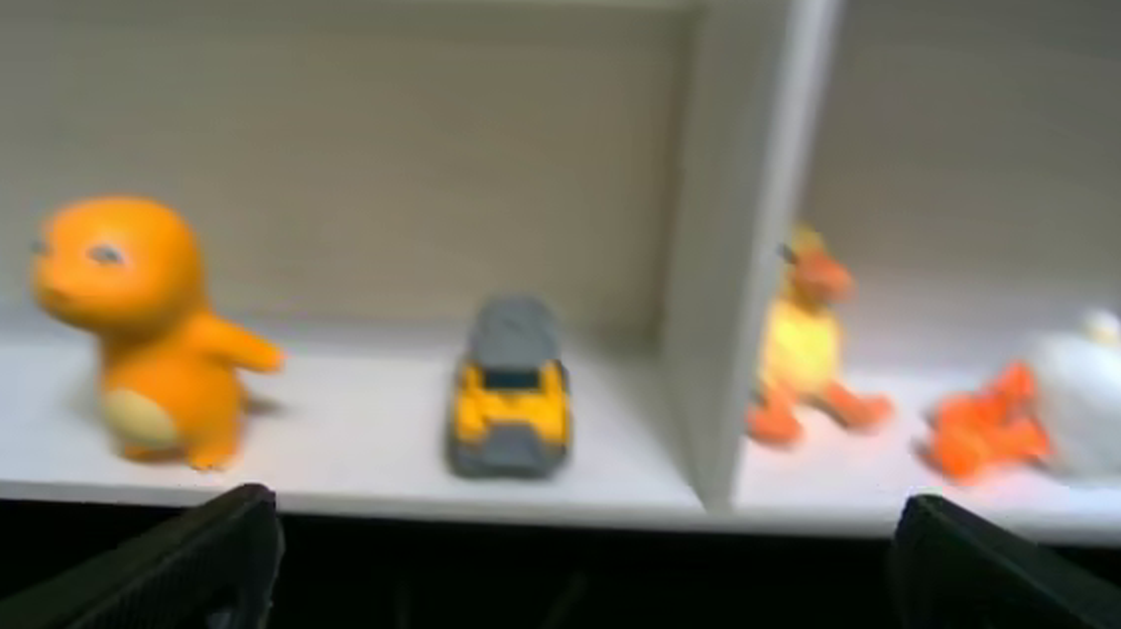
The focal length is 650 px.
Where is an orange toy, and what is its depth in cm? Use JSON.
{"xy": [118, 278], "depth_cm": 26.8}
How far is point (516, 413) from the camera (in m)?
0.307
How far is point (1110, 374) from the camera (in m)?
0.318
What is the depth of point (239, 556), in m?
0.089
